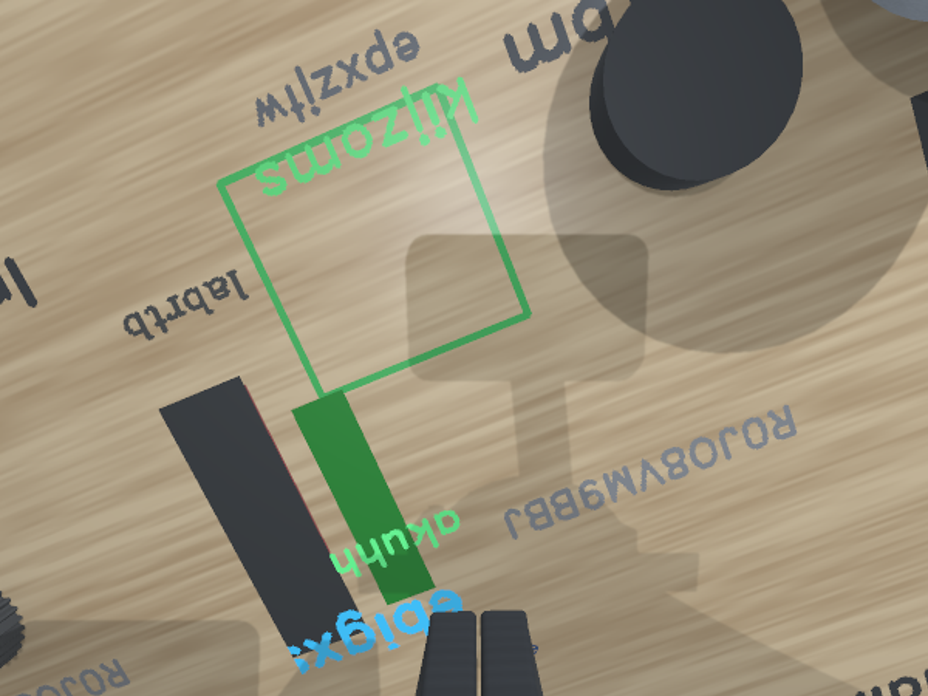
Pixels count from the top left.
Input: In which direction and by how much should the end effector translate sideways to align with the cap near (x=695, y=88), in centimeters? No need to be exact. Answer in JSON. Count right as positive.
Output: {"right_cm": 5}
Input: The gripper needs to line up with the spot at (x=443, y=573); what side-to-side move does that take, in centimeters? No need to be exact. Answer in JSON. Count right as positive.
Output: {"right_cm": -1}
Input: How much approach distance remains between the fingertips and the cap near (x=695, y=88), in centimeters? No need to be exact. Answer in JSON.
Output: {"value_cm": 5}
Input: How far should I advance the hand so its fingertips are level with the spot at (x=655, y=593), in centimeters? No need to be exact. Answer in JSON.
Output: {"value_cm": 7}
Input: How far away does the spot at (x=167, y=263) sit from the point where this was shot, in centimeters? No need to be exact. Answer in JSON.
Output: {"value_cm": 16}
Input: How far is it, along the gripper's heading, from the fingertips to the spot at (x=443, y=573), in centimeters? No need to be exact. Answer in JSON.
Output: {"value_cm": 7}
Input: Is it an upward or downward move in the gripper's image to point at the cap near (x=695, y=88)? Answer in JSON.
Output: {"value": "up"}
Input: What is the two-direction offset between the gripper axis and the spot at (x=167, y=263), in centimeters? No need to be exact. Answer in JSON. Positive means right and down.
Output: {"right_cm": -9, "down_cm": -7}
